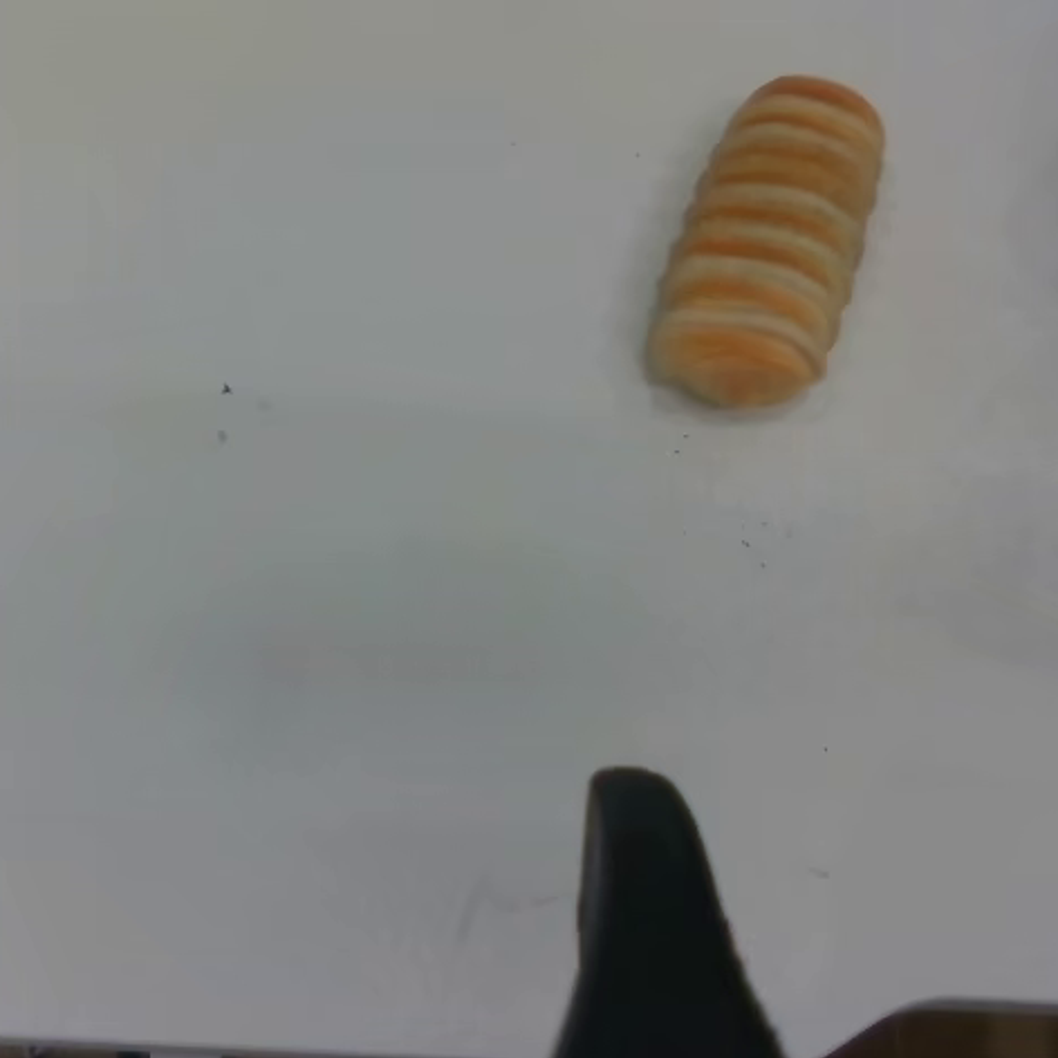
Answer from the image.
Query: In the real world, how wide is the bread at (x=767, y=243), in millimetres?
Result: About 65 mm, judging by the image.
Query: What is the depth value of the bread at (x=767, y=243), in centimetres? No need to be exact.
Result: 50 cm or so.
